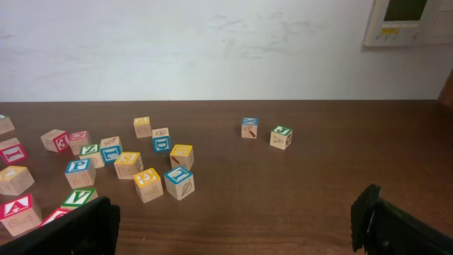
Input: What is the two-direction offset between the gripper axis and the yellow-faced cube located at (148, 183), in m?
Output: 0.10 m left; 0.13 m down
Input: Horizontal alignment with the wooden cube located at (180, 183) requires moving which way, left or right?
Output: left
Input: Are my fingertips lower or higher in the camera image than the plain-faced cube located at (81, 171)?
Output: lower
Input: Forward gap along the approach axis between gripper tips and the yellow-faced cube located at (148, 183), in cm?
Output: 18 cm
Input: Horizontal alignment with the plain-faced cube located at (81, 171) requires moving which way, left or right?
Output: left
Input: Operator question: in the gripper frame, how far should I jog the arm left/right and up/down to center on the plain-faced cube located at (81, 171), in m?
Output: 0.21 m left; 0.13 m down
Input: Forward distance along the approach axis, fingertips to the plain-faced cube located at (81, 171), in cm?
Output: 21 cm
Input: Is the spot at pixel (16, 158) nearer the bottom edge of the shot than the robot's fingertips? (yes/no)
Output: no
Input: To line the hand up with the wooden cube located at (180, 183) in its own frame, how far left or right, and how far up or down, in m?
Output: 0.06 m left; 0.13 m down
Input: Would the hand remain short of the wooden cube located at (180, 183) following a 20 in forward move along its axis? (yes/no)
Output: no
